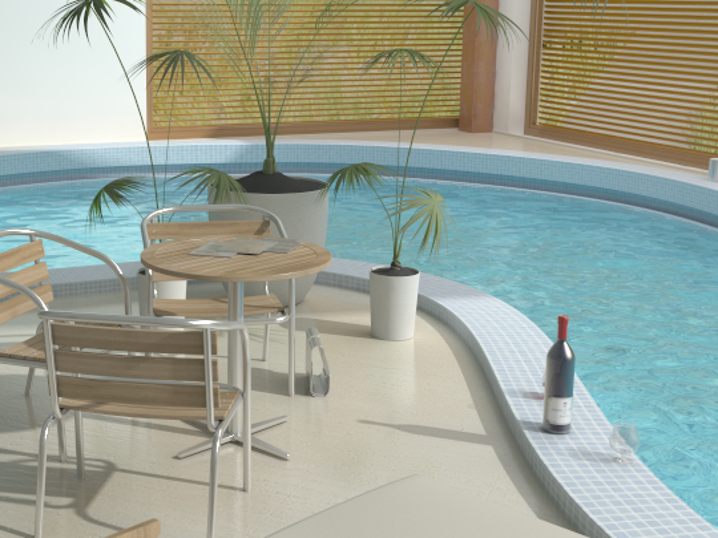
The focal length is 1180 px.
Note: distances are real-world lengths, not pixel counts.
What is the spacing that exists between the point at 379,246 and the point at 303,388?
13.7ft

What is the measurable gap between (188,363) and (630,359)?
3.60 m

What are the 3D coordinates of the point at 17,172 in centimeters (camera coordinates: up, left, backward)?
(96, 337, -1139)

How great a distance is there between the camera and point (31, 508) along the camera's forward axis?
12.5 feet

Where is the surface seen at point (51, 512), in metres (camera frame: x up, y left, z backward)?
(-0.79, 1.00, -3.79)

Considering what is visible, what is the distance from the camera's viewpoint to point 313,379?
17.0 feet

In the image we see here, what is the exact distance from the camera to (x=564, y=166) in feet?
38.1

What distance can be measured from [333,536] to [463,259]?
6.13m

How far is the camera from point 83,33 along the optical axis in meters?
12.3

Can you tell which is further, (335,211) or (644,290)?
(335,211)

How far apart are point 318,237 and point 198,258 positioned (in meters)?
2.07

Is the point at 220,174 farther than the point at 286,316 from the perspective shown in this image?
Yes

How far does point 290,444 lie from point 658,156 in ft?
28.7

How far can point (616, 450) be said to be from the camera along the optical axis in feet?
13.7

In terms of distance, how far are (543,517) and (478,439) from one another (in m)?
0.68

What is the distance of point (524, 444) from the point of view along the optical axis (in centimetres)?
441

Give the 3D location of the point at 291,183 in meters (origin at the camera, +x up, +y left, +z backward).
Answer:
(0.45, 0.35, -6.19)

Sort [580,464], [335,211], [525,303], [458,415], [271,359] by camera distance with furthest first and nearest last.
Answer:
[335,211]
[525,303]
[271,359]
[458,415]
[580,464]

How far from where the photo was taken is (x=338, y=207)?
1072 centimetres

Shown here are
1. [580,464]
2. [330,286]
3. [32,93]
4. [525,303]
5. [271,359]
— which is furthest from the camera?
[32,93]

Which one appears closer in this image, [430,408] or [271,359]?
[430,408]

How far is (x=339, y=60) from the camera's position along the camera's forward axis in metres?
19.9

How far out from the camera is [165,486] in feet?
13.2
